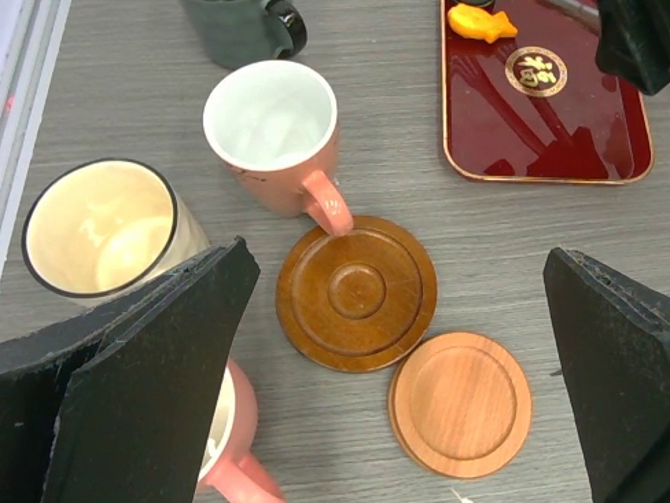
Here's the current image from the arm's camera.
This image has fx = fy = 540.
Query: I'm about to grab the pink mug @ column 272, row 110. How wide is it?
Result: 6.9 cm
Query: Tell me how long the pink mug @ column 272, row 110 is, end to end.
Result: 10.7 cm
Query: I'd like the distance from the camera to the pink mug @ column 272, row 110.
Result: 37.4 cm
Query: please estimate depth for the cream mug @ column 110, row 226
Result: 35.8 cm
